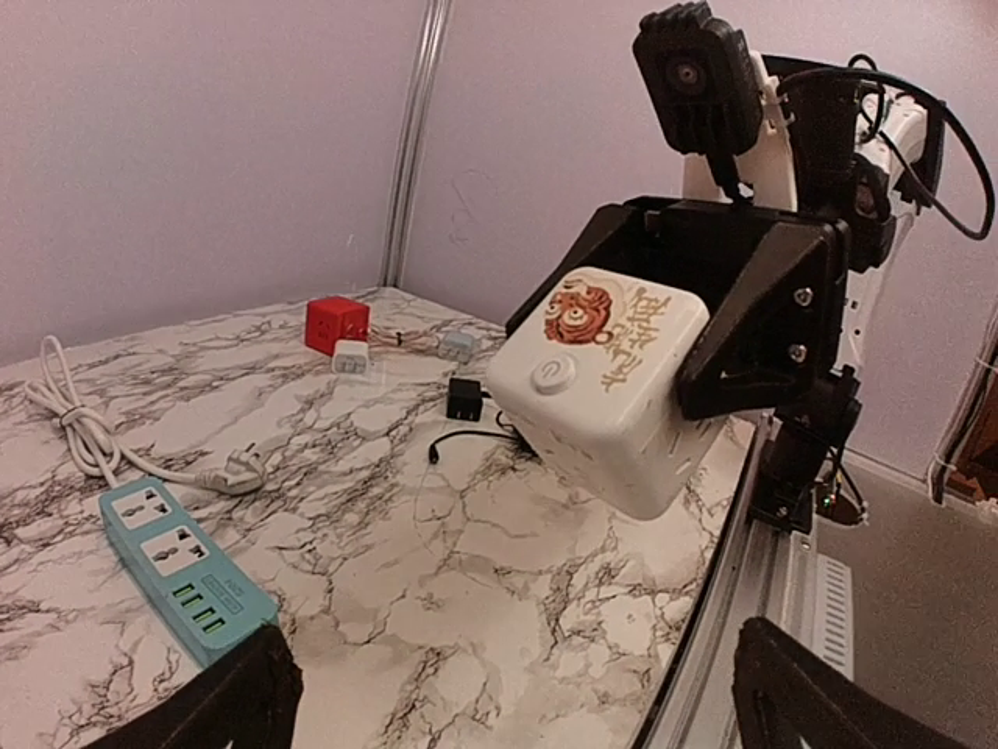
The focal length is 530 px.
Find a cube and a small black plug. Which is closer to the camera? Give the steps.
Cube: pixel (624, 390), depth: about 13.9 cm
Small black plug: pixel (463, 397), depth: about 54.1 cm
Comparison: 13.9 < 54.1
Closer to the camera: cube
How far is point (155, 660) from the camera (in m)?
0.214
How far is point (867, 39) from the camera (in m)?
0.504
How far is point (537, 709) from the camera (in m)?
0.250
